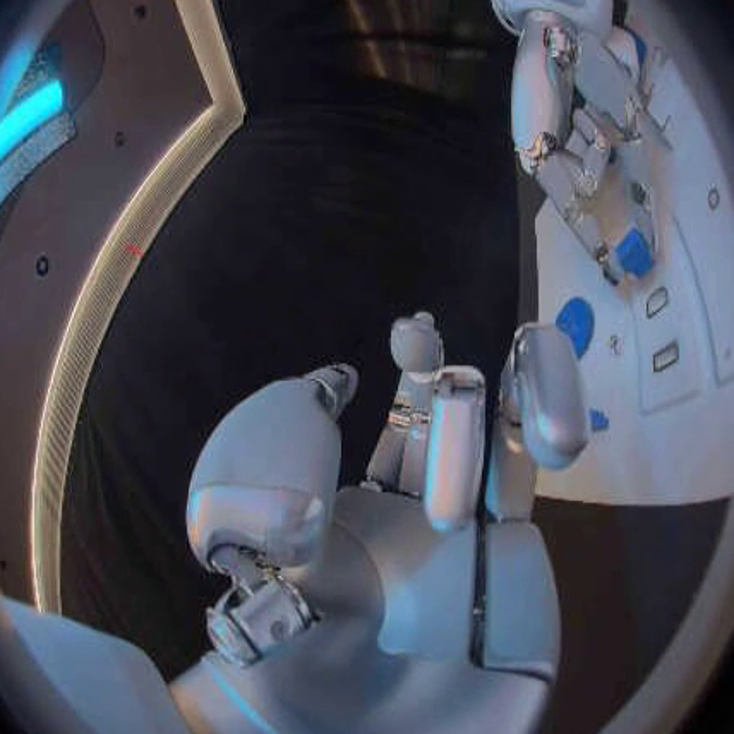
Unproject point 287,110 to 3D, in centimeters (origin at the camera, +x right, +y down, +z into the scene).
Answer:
(-38.6, -102.1, 84.1)

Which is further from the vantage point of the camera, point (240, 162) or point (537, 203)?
point (240, 162)

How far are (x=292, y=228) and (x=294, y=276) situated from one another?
0.15 meters

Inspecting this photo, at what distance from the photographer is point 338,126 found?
2.547 ft

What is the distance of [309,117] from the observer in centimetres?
80.8

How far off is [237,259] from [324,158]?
1.476ft

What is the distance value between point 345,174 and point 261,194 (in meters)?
0.32

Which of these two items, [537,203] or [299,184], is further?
[299,184]

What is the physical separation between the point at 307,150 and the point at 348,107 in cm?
30.0

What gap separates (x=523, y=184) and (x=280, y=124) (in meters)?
1.05

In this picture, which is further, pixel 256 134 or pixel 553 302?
pixel 256 134

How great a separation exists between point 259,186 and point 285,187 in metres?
0.12

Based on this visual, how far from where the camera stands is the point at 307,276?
63.7cm

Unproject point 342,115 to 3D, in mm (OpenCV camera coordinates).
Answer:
(-99, -884, 791)

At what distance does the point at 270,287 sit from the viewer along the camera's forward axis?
0.63m

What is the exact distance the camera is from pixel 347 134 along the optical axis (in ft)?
2.50

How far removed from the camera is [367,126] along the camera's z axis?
763 millimetres

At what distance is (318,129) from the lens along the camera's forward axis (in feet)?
2.57

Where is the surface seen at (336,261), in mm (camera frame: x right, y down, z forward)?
(-86, -244, 644)

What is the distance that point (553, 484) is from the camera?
185 mm

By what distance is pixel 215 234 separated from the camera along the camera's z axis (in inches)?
27.37
